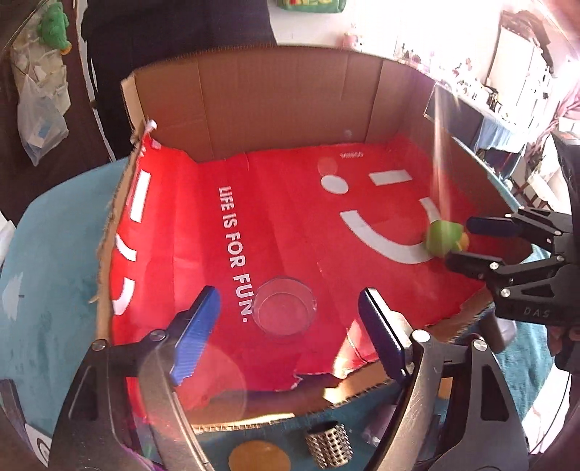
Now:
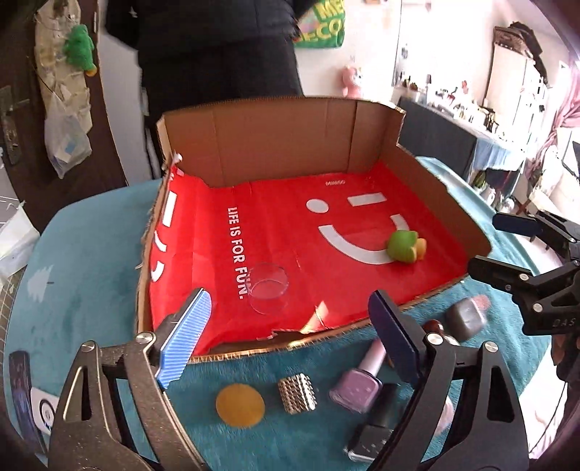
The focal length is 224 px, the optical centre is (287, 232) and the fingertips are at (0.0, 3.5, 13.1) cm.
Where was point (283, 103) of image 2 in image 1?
[290, 54]
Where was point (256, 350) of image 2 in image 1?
[280, 416]
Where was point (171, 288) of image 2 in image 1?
[146, 315]
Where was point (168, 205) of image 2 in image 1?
[138, 190]
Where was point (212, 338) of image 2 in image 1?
[211, 382]
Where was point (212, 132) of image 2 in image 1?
[198, 90]
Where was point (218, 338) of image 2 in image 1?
[219, 386]
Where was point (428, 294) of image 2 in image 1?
[475, 304]
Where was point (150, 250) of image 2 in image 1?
[111, 262]
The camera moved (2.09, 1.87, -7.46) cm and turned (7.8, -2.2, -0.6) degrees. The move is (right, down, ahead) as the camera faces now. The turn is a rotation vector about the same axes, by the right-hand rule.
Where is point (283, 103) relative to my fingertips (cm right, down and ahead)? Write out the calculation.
In image 1: (290, 54)
Lens distortion: too large to triangulate
Depth ≈ 28.5 cm
Right of the camera ≈ -0.6 cm
Down from the camera ≈ -18.5 cm
Offset = (right, down, depth) − fingertips = (-0.6, -18.5, 28.5) − (0.0, 3.5, 13.1) = (-0.6, -22.0, 15.4) cm
Is that point where the fingertips would close? no
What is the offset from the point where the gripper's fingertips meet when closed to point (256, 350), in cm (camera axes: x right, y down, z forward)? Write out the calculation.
In image 1: (280, 416)
Lens distortion: too large to triangulate
Depth ≈ 14.8 cm
Right of the camera ≈ -2.3 cm
Down from the camera ≈ 8.7 cm
Offset = (right, down, depth) − fingertips = (-2.3, 8.7, 14.8) − (0.0, 3.5, 13.1) = (-2.3, 5.2, 1.7) cm
Is that point where the fingertips would close? no
